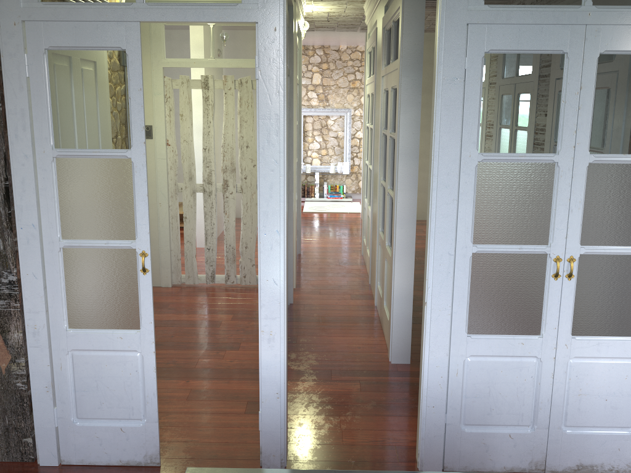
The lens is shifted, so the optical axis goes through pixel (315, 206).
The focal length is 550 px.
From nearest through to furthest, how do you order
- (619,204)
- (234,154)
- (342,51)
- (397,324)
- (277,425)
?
(619,204) < (277,425) < (397,324) < (234,154) < (342,51)

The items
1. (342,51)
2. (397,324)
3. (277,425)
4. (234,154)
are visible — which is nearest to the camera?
(277,425)

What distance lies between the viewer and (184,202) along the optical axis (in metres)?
5.45

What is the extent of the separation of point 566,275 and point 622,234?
319 millimetres

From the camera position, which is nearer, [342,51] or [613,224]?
[613,224]

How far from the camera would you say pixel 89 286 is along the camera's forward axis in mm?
2638

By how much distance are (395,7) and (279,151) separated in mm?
1911

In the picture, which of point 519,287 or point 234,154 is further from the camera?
point 234,154

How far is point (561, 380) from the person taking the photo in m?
2.67

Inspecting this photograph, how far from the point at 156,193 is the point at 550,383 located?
13.1ft

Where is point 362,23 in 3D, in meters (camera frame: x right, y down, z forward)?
(0.66, -2.55, 7.61)

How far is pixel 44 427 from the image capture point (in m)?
2.75

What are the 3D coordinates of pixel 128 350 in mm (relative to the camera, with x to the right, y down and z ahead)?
(-921, 713, 2686)

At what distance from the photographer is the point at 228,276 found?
558cm

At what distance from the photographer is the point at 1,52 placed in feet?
7.99

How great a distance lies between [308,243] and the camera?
24.3ft

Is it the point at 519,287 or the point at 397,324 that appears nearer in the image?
the point at 519,287

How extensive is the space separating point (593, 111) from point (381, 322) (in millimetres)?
2658

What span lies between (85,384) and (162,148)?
9.81ft

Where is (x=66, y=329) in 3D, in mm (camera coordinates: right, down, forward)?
(-1219, 604, 2674)

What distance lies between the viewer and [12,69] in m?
2.44

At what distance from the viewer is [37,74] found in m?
2.45

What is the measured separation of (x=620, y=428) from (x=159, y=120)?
14.4ft
